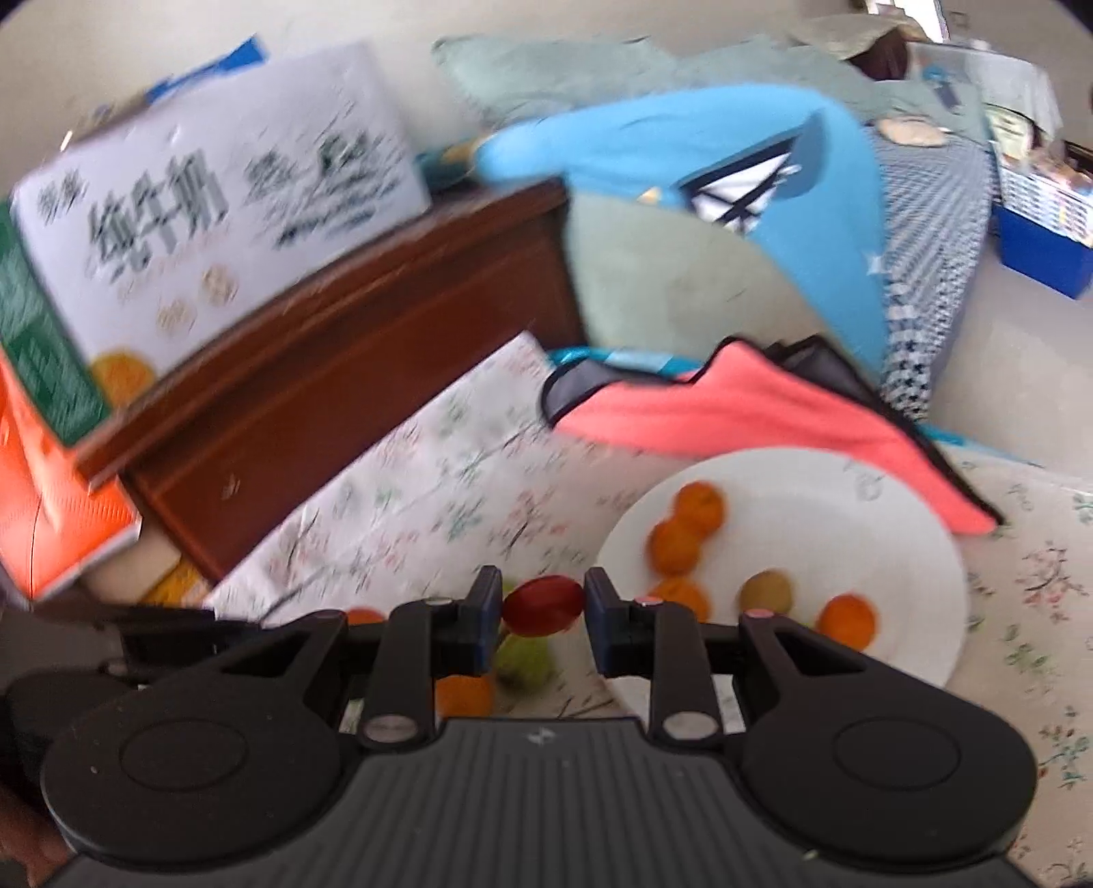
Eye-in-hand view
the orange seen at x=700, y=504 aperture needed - 32 millimeters
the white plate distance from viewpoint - 268 millimeters
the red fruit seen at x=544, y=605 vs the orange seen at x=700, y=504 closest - The red fruit
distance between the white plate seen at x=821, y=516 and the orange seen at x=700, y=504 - 78 millimeters
